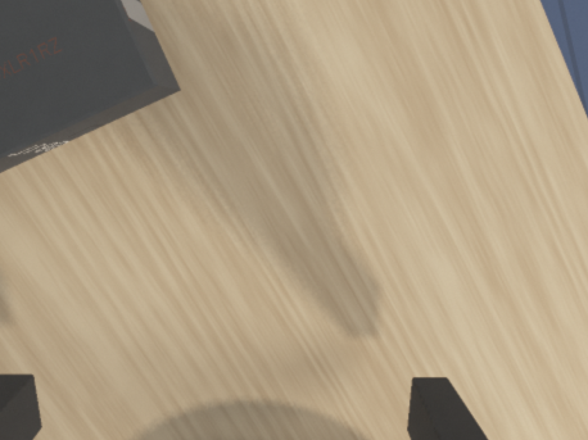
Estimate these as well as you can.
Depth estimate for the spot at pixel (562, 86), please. 0.139 m
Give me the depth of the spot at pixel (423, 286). 0.152 m
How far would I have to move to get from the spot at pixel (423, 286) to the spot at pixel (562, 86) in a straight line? 0.069 m
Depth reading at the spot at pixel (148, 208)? 0.147 m
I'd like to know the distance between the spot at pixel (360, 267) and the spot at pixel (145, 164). 0.072 m
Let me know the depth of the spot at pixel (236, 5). 0.136 m
